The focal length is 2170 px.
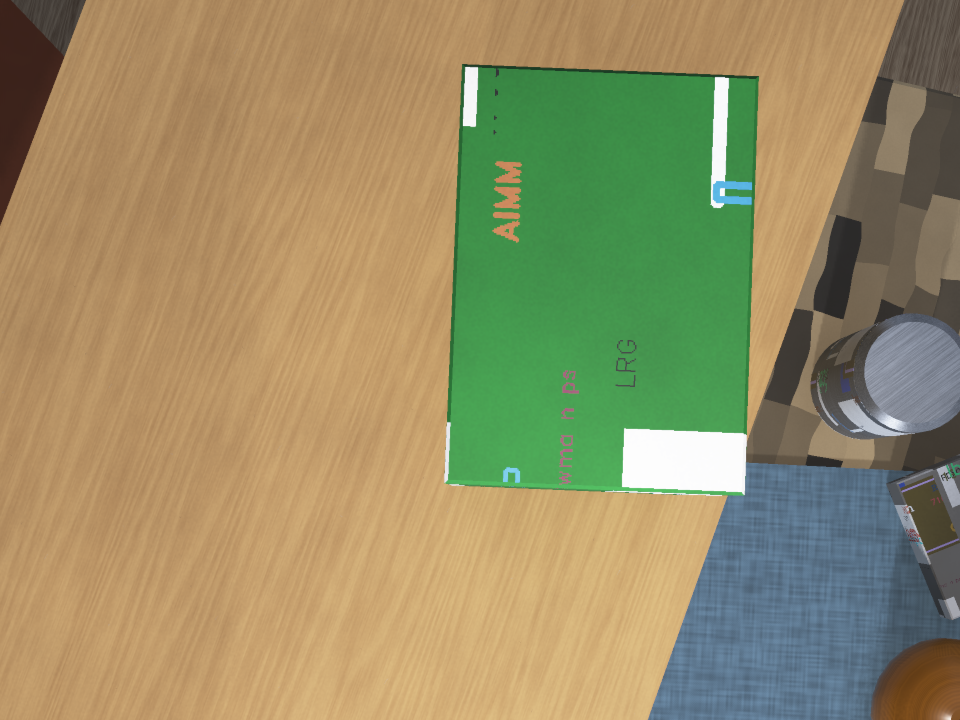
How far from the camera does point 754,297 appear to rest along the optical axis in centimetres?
63.6

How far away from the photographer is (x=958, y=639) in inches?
41.46

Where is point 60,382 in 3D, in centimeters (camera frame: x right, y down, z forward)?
(-12.3, 0.7, 63.5)

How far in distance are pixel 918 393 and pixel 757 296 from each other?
0.34 metres

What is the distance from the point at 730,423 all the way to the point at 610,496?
16.6 cm

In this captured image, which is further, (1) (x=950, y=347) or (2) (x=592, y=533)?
(1) (x=950, y=347)

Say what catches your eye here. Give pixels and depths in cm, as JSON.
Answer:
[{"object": "box", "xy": [602, 281], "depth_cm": 47.1}]

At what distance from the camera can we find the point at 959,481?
3.477ft

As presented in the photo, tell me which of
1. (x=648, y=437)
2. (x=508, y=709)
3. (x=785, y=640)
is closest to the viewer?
(x=648, y=437)

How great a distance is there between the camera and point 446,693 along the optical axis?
629mm

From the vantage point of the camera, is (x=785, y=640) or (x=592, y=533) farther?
(x=785, y=640)

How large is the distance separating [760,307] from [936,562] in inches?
18.04

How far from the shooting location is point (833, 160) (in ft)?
2.10

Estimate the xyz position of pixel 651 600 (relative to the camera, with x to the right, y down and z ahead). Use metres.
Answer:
(0.050, 0.070, 0.631)

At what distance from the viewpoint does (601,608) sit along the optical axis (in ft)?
2.07

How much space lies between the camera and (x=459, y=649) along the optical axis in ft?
2.07

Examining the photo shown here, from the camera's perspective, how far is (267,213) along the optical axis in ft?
2.09

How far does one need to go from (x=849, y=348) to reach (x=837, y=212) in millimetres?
127
